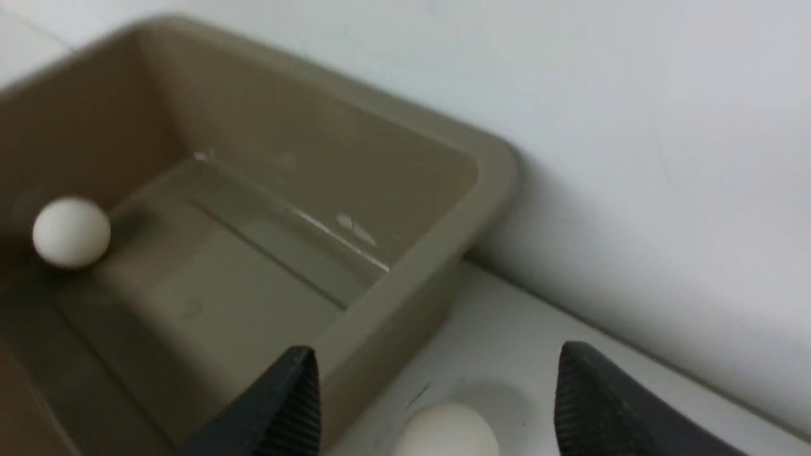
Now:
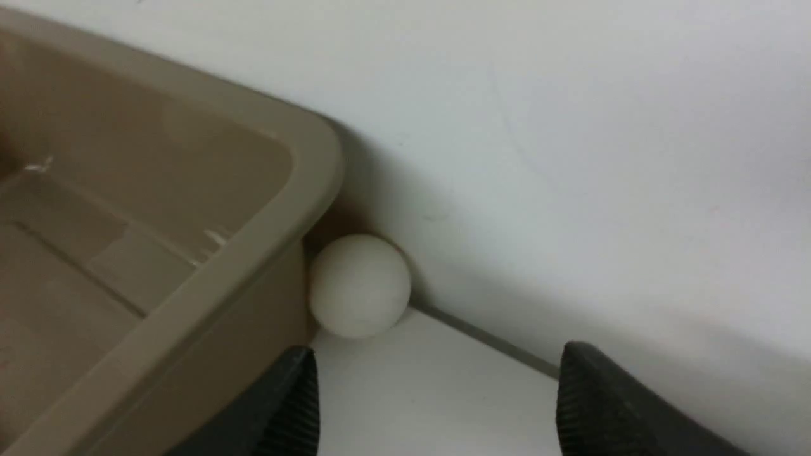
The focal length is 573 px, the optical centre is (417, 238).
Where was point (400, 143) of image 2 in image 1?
[550, 165]
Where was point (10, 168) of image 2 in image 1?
[179, 154]
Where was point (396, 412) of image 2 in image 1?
[519, 380]
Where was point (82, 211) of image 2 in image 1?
[246, 195]
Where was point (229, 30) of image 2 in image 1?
[419, 66]
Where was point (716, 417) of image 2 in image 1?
[788, 411]
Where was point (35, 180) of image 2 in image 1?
[202, 166]
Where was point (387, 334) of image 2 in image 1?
[509, 319]
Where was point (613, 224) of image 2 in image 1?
[727, 243]
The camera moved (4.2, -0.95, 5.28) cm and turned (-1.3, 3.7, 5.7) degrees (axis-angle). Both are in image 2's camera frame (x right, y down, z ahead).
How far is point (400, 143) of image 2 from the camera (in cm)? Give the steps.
Same point in image 1: (550, 165)
Lens distortion: small
With the camera's turn undone = (550, 165) rotated by (1.3, -3.7, -5.7) degrees = (504, 142)
Parallax in x = 504 - 400 = 104 px
Pixels from centre = 504 - 417 = 87 px
Depth = (focal length × move right - pixels from centre × move ahead) / parallax = (573 × 4.2 - 87 × 5.28) / 104 = (2406.6 - 459.36) / 104 = 1947.24 / 104 = 18.7 cm
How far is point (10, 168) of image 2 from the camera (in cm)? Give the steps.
Same point in image 1: (179, 154)
Lens distortion: small
With the camera's turn undone = (179, 154) rotated by (1.3, -3.7, -5.7) degrees = (125, 165)
Parallax in x = 125 - 10 = 115 px
Pixels from centre = 125 - 417 = -292 px
Depth = (focal length × move right - pixels from centre × move ahead) / parallax = (573 × 4.2 - (-292) × 5.28) / 115 = (2406.6 - (-1541.76)) / 115 = 3948.36 / 115 = 34.3 cm
